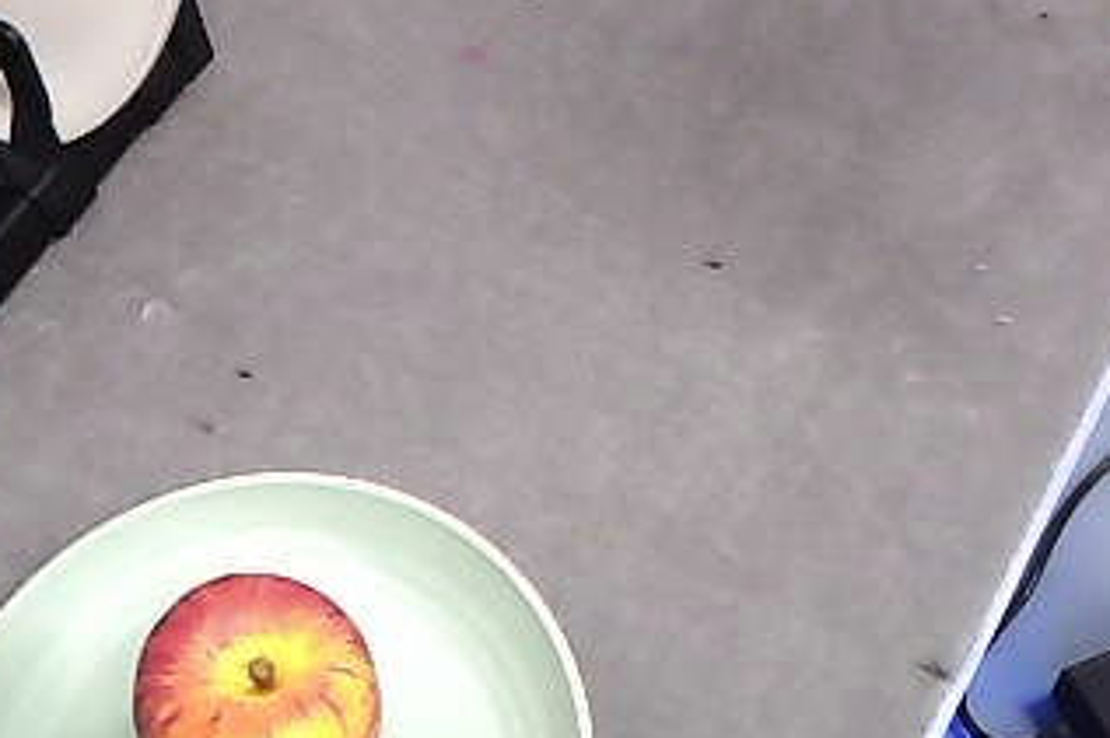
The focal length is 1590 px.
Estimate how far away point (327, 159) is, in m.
0.59
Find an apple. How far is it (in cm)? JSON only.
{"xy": [257, 680], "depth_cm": 41.5}
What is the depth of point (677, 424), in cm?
52.0
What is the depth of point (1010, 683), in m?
1.25
